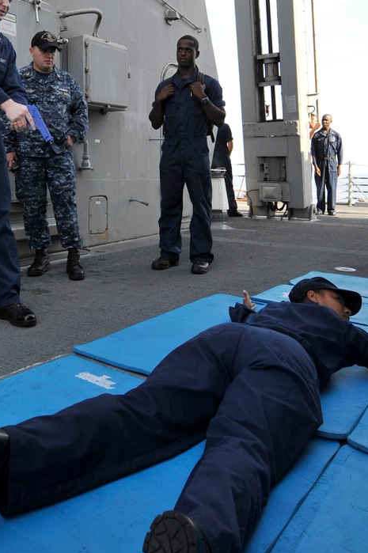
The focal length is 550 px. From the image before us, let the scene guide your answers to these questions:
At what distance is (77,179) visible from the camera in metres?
4.81

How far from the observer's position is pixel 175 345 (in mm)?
2433

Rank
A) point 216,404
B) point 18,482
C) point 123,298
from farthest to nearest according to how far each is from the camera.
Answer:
point 123,298 → point 216,404 → point 18,482

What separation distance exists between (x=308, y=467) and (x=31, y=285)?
2.49m

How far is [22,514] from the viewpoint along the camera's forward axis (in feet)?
4.25

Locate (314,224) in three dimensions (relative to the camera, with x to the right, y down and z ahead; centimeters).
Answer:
(167, -71, 727)

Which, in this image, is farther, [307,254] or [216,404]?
[307,254]

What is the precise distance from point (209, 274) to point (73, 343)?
1.71 m

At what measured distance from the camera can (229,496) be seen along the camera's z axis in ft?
3.72

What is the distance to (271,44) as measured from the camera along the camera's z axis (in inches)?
284

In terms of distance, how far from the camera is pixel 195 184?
13.5 feet

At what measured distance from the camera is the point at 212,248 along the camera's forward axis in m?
4.95

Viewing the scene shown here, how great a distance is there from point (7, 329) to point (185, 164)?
2.06m

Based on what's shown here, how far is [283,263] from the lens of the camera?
439 centimetres

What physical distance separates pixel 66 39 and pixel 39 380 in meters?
3.44

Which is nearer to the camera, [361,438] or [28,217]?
[361,438]

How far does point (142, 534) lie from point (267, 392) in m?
0.44

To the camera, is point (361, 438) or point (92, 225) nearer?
point (361, 438)

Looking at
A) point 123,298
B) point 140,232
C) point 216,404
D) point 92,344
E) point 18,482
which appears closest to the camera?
point 18,482

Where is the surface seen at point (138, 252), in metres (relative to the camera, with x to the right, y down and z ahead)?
(-0.41, -0.23, 4.92)

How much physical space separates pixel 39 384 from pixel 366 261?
331cm

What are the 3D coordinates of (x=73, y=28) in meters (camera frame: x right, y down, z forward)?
(-0.96, -2.17, 4.45)

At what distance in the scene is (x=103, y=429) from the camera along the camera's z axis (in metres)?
1.40
